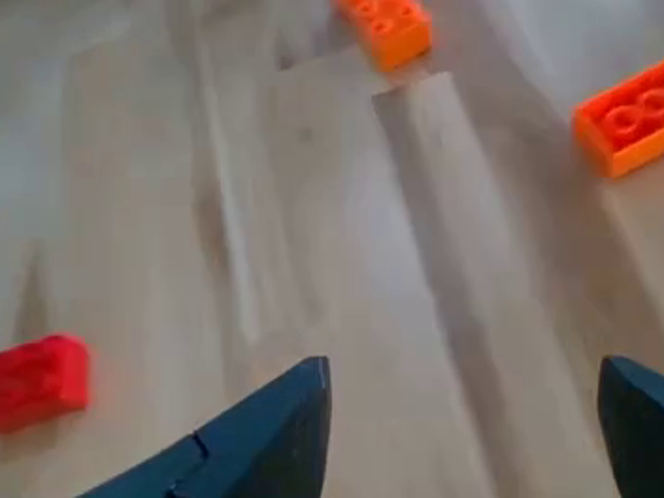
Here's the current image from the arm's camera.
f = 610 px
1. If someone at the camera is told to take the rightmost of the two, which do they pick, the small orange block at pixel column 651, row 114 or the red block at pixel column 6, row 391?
The small orange block
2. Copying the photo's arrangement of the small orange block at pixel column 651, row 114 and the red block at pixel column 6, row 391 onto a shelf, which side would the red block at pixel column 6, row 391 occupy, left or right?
Left
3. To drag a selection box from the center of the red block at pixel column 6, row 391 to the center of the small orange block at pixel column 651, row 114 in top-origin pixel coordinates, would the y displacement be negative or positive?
Negative
